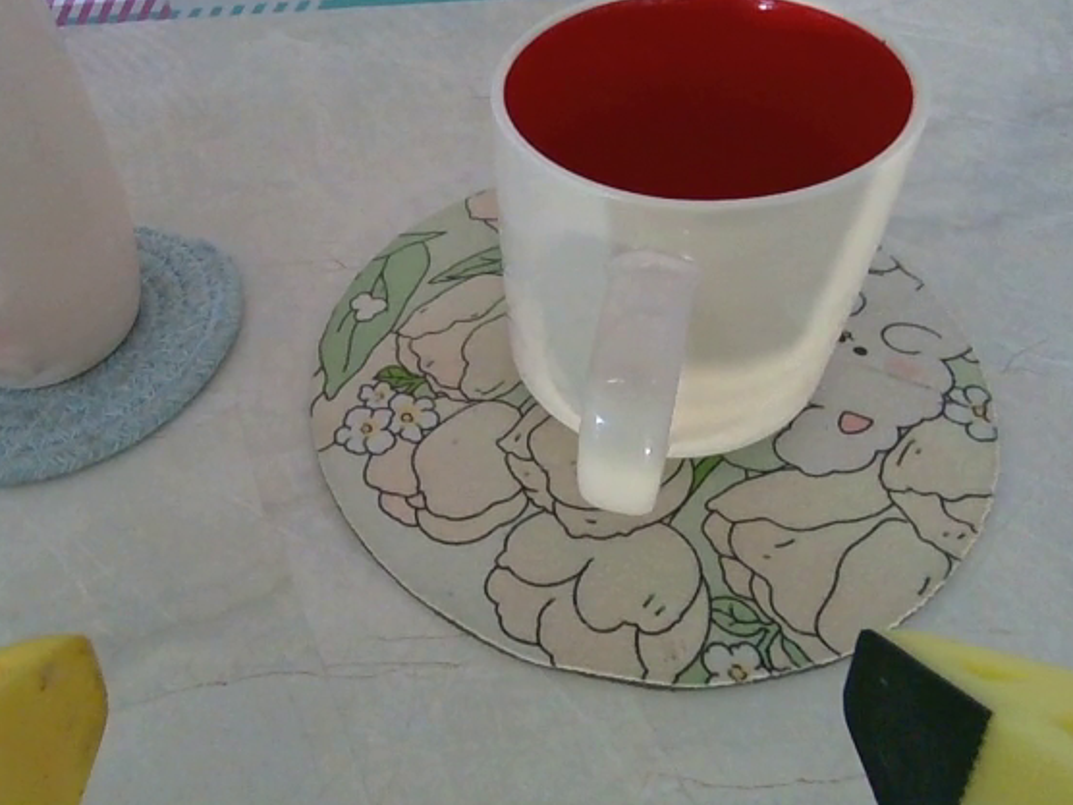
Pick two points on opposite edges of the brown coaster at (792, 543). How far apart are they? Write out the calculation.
Real span ≈ 17.0 cm
Edges: (316, 400), (989, 503)
Span in pixels = √((989 − 316)² + (503 − 400)²) = 681 px
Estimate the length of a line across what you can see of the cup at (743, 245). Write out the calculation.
Real span ≈ 7.4 cm
Edges: (505, 258), (878, 238)
Span in pixels = √((878 − 505)² + (258 − 238)²) = 374 px
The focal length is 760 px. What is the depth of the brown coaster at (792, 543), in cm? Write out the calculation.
Depth = focal length × real span ÷ span in pixels = 760 × 17.0 ÷ 681 = 19.0 cm
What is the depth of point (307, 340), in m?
0.23
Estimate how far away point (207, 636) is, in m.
0.17
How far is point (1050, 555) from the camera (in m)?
0.17
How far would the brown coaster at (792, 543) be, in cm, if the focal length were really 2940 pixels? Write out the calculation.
Depth = focal length × real span ÷ span in pixels = 2940 × 17.0 ÷ 681 = 73.4 cm
